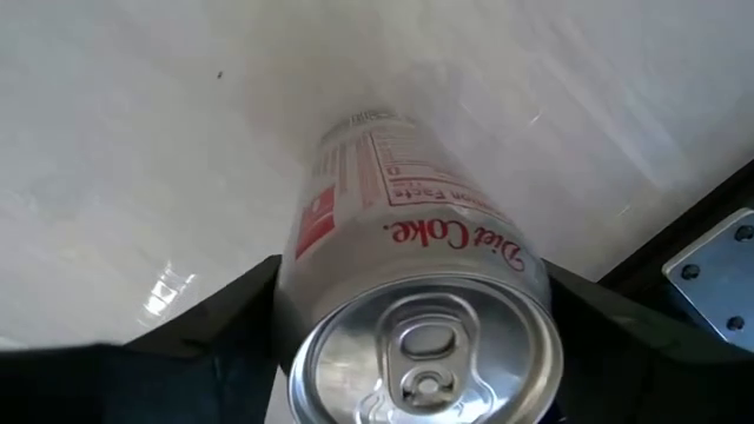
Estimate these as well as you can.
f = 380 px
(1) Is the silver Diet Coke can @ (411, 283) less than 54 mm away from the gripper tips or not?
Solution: Yes.
